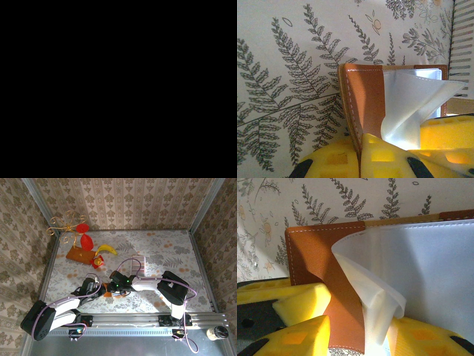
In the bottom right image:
<question>The bunched pale sleeve seen at <379, 312> is on the left or the right of the end effector?</question>
<answer>Right.</answer>
<question>How far does the bunched pale sleeve seen at <379, 312> lie from the point of view of this shot?</question>
<answer>9 cm.</answer>
